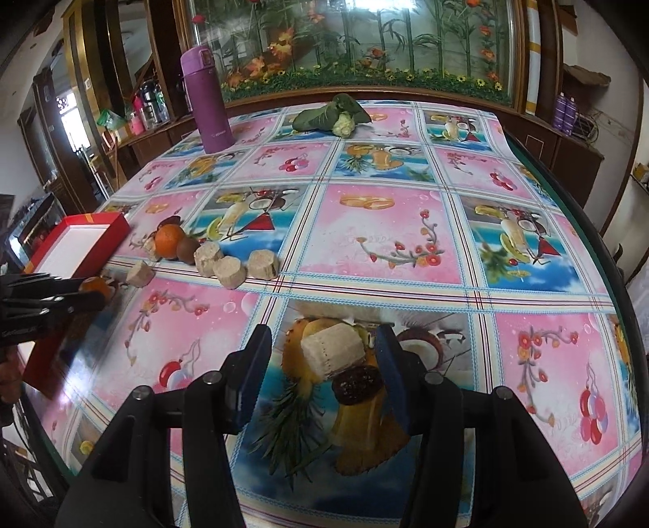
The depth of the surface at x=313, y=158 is 0.328 m.
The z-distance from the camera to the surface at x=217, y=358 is 0.144 m.
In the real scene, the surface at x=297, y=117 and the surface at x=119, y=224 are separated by 0.351 m, point to point.
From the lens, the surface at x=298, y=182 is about 0.280 m away.
